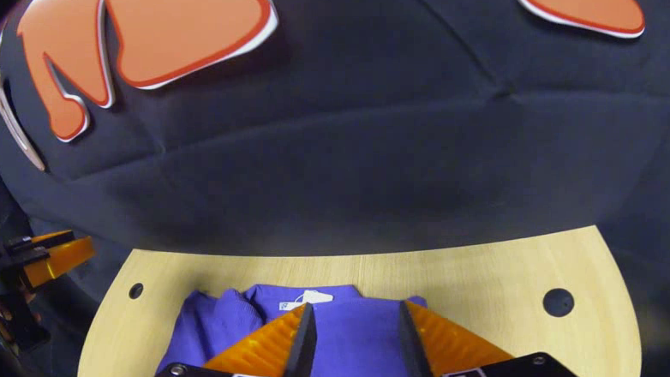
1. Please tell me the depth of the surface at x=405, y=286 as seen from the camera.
39.3cm
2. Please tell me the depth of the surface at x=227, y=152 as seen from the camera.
26.3cm
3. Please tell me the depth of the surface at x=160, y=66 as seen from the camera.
17.3cm
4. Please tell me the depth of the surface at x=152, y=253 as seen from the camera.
61.0cm
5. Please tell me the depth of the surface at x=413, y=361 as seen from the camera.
8.6cm
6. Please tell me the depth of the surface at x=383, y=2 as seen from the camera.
14.0cm
